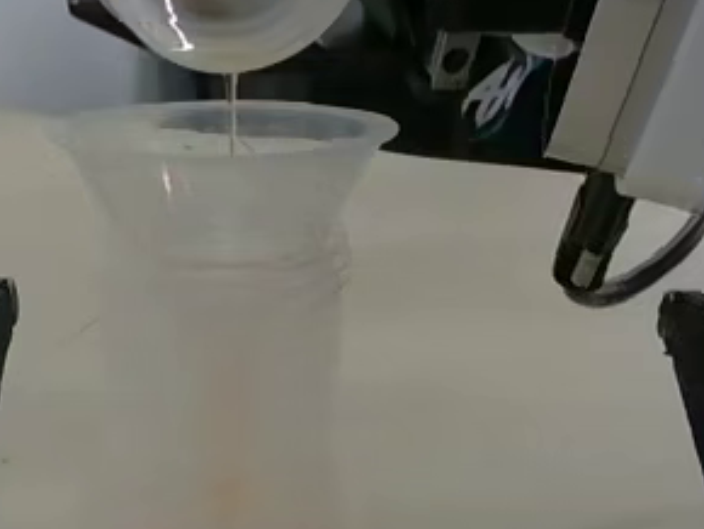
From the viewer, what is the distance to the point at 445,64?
0.20 meters

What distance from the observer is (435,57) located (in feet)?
0.64

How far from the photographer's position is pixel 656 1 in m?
0.14

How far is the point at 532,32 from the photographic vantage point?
0.607ft

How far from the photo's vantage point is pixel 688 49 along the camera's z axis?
14.5 cm
